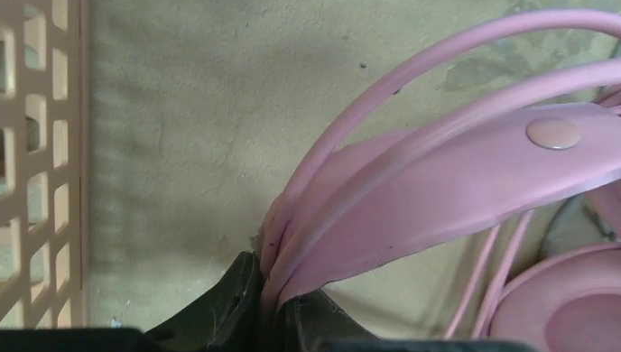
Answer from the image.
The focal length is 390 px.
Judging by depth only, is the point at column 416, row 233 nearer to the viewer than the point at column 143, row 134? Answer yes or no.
yes
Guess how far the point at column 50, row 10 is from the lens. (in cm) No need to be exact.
10 cm
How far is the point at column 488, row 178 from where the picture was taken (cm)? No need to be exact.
10 cm
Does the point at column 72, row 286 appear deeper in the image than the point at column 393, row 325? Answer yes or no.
no
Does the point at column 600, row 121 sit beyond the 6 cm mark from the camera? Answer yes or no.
yes
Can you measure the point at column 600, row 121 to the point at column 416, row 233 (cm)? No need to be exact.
6 cm
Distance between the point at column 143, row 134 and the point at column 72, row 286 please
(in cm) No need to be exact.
6 cm
